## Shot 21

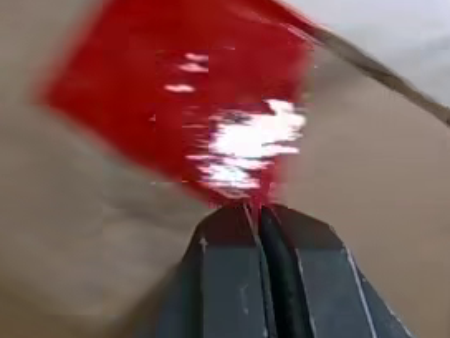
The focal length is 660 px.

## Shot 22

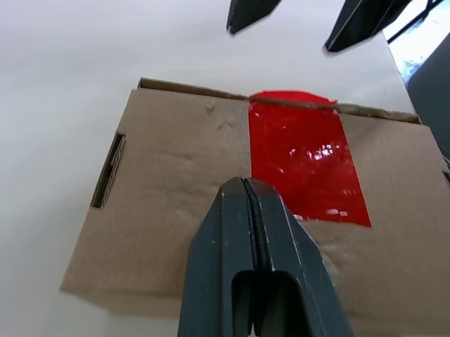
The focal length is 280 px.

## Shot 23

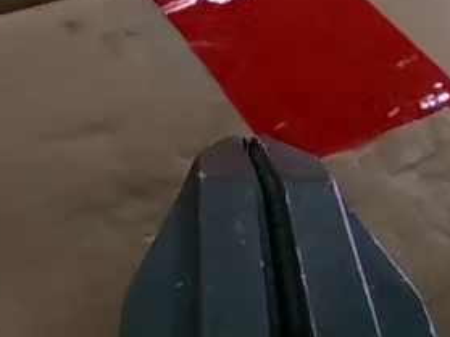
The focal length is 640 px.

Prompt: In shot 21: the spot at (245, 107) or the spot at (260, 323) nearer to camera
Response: The spot at (260, 323)

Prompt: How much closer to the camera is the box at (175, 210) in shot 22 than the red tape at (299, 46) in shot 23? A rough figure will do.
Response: 3 cm

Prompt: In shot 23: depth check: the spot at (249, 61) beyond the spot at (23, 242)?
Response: Yes

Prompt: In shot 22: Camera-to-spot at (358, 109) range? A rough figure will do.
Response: 13 cm

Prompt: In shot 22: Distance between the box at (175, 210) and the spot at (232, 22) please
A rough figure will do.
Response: 9 cm

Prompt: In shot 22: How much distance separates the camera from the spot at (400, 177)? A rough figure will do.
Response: 11 cm

